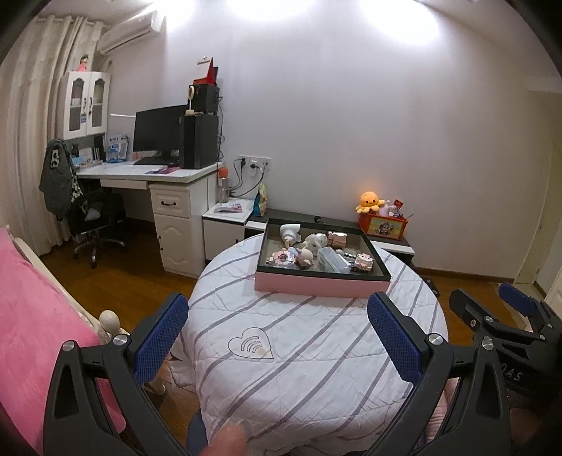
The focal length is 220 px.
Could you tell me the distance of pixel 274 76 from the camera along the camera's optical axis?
1268 millimetres

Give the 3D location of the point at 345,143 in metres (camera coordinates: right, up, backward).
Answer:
(0.498, 0.628, -1.405)

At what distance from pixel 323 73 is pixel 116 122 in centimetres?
199.8

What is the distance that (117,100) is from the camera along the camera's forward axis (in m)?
1.447

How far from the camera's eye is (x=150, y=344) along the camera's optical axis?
0.223 feet

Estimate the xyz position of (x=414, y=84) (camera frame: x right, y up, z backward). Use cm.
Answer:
(105.3, 111.1, -110.2)

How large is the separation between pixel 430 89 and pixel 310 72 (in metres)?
0.969

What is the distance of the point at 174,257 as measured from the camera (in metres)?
1.392

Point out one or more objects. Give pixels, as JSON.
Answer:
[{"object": "clear case", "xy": [332, 259]}]

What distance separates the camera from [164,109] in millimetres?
1310

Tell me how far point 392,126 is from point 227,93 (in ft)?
4.089

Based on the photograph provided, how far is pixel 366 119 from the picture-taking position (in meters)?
1.306

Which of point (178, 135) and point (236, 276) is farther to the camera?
point (178, 135)

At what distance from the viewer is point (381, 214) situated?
137.9 centimetres

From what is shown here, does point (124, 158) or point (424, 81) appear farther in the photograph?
point (124, 158)

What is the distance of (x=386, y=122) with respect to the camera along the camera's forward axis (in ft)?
4.213

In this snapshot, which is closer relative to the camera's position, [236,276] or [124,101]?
[236,276]

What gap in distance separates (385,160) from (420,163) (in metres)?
0.309
